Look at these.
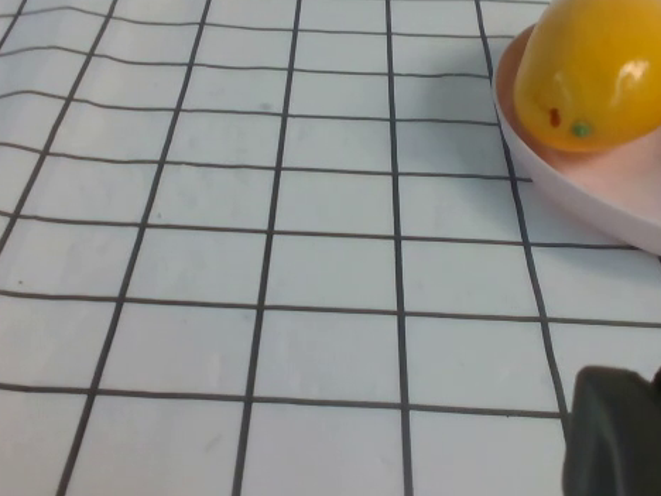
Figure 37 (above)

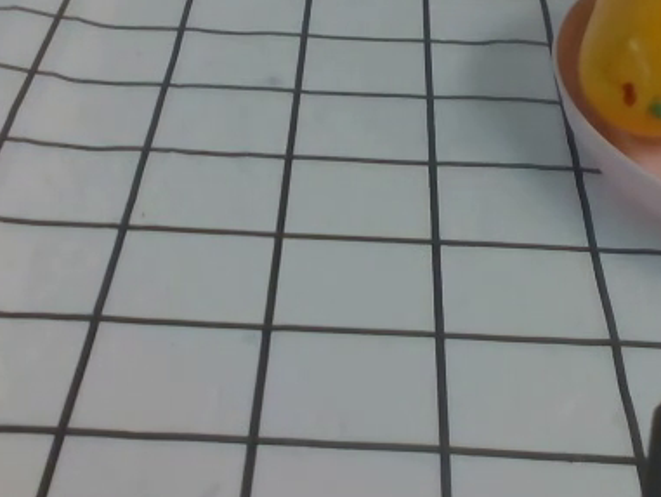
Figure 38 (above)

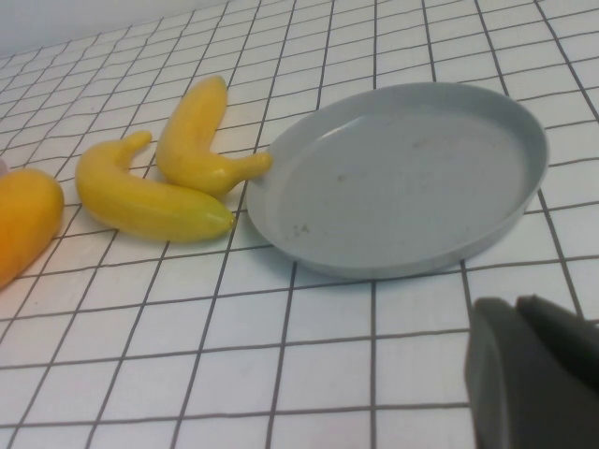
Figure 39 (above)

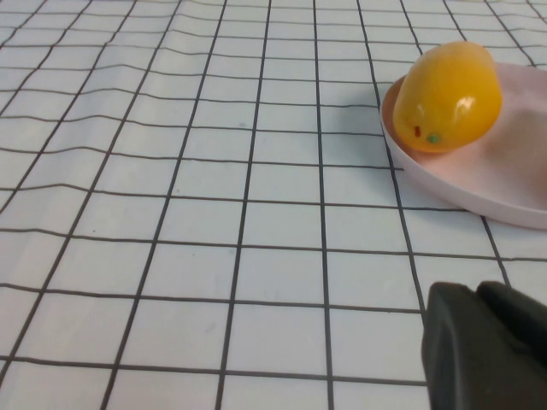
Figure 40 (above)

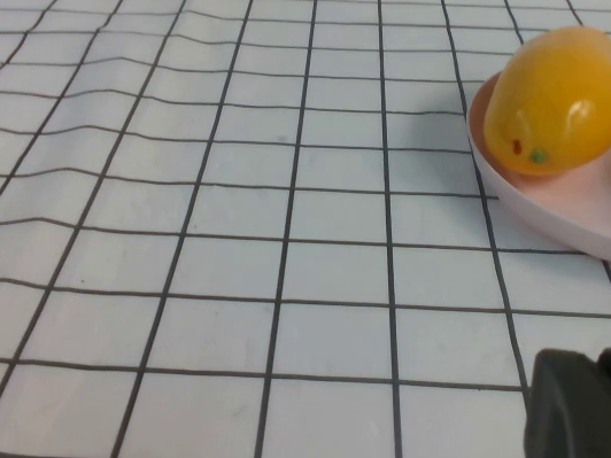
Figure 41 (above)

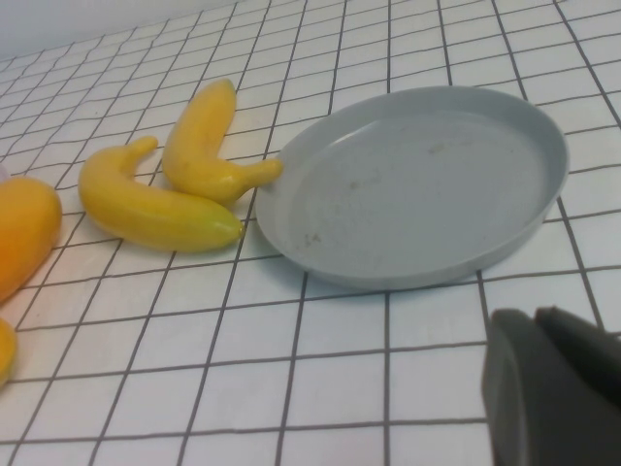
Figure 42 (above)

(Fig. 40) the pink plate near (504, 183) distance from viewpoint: 324 mm.
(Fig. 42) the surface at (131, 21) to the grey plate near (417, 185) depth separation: 399 mm.
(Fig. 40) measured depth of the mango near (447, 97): 303 mm.
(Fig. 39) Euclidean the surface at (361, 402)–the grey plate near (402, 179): 164 mm.
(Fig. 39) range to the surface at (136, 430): 291 mm.
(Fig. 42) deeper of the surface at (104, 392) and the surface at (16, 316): The surface at (16, 316).
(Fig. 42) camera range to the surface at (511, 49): 476 mm.
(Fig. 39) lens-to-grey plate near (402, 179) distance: 376 mm.
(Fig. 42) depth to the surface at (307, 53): 580 mm.
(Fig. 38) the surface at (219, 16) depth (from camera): 405 mm.
